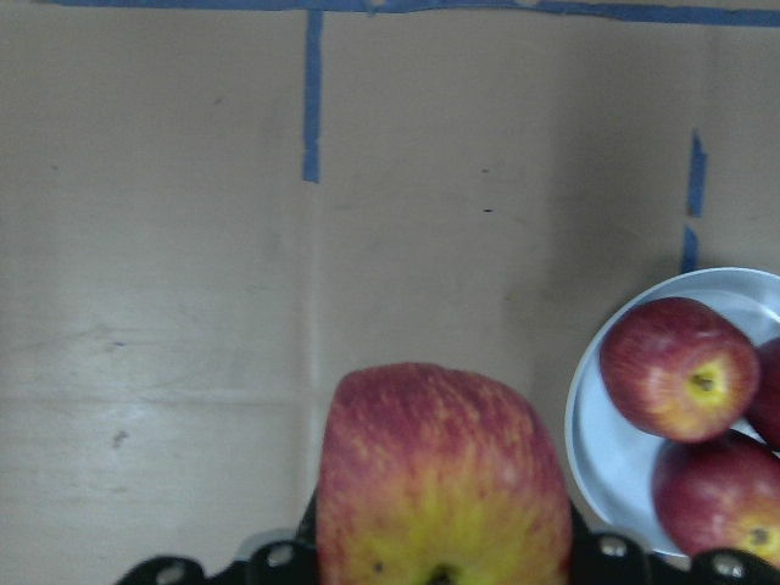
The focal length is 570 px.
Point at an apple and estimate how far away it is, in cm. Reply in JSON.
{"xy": [443, 488], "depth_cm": 10.8}
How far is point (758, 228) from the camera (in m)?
0.350
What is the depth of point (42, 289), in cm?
34.5
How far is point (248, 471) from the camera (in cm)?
36.1
